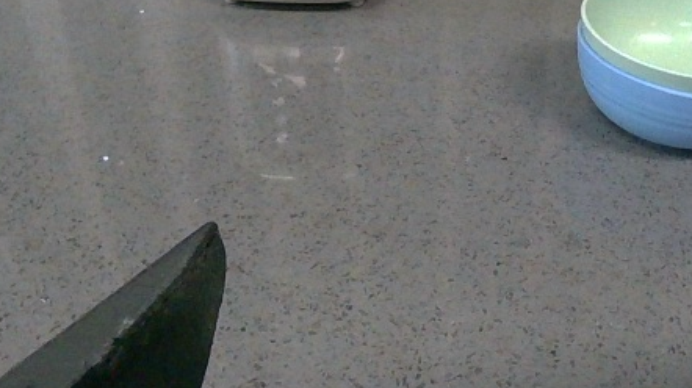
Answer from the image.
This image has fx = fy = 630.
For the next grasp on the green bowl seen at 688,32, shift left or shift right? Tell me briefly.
Pretty sure it's right.

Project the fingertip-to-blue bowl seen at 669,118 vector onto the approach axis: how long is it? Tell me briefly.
Roughly 21.5 cm.

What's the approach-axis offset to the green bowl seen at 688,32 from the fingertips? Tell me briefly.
Close to 31.9 cm.

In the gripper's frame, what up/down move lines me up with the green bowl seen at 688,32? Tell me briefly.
Move the gripper 9.4 cm down.

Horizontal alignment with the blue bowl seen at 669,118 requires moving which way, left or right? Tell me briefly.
Right, no doubt.

